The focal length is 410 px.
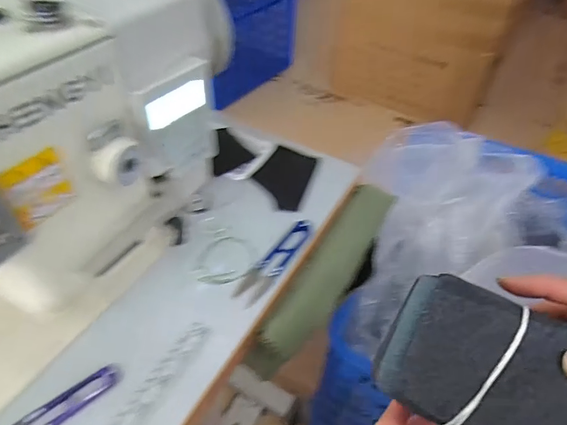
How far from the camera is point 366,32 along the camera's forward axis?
1.91 metres

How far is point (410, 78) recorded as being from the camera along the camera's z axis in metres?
1.88

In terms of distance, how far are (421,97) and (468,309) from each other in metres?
1.86

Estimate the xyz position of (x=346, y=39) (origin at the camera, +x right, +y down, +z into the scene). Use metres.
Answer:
(0.303, -0.836, 1.963)

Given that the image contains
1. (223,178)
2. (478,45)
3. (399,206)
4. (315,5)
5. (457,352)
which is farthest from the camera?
(315,5)

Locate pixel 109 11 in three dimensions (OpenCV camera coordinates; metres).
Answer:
(-0.127, -0.147, 0.296)

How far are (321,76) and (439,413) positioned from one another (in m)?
2.06

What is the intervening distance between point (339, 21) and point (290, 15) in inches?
9.56

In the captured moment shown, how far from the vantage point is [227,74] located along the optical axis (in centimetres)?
201.4

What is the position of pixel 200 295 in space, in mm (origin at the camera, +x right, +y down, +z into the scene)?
(-81, 81, 396)

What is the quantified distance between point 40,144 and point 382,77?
1.89 meters

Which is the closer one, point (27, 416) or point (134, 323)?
point (27, 416)

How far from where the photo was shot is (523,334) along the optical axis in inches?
7.65

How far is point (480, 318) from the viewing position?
200 millimetres

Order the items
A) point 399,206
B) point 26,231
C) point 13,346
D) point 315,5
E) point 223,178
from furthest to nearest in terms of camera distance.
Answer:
point 315,5 > point 399,206 > point 223,178 > point 13,346 > point 26,231

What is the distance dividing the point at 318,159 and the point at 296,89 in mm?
1711

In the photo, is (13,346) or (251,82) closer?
(13,346)

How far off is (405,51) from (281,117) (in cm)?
70.2

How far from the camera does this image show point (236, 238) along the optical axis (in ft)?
1.46

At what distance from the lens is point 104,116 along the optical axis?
0.32 m

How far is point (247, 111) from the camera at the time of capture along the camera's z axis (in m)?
2.17

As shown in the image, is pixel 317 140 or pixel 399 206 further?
pixel 317 140

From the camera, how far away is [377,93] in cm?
200.2
